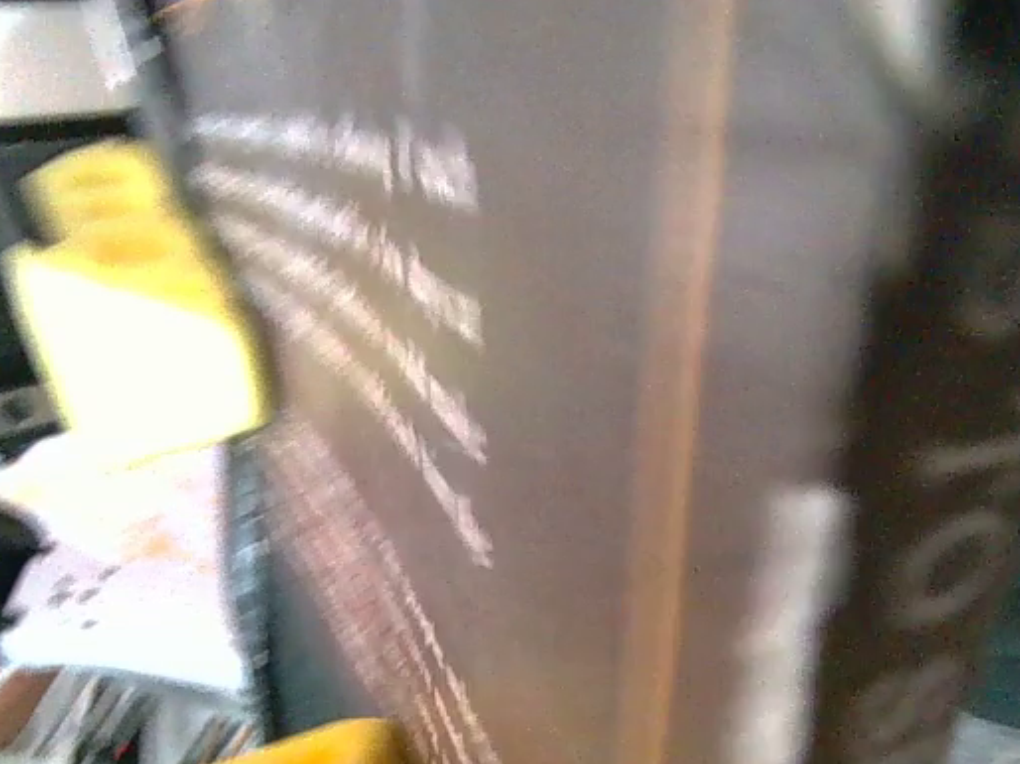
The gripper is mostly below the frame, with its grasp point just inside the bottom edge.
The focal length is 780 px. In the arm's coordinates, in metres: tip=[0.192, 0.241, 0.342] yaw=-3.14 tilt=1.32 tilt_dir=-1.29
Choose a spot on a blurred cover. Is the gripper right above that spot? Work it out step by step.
Blurred cover: at (570, 391)
Going straight down, the gripper lands at: (521, 755)
Gap right in the image: about 0.043 m
Gap up in the image: about 0.002 m
Image right, in the arm's axes = (cos(yaw), sin(yaw)) = (cos(-3.14), sin(-3.14)) = (-1.000, -0.002)
Image up, in the arm's axes = (-sin(yaw), cos(yaw)) = (0.002, -1.000)
Move = gap right * image right + gap up * image up = 0.043 * (-1.000, -0.002) + 0.002 * (0.002, -1.000) = (-0.043, -0.002) m
Goal = tip + move = (0.192, 0.241) + (-0.043, -0.002) = (0.149, 0.239) m
Distance to move = sqrt((-0.043)^2 + (-0.002)^2) = 0.043 m
Lined up (within 0.02 m)? 0.043 >= 0.02, so no
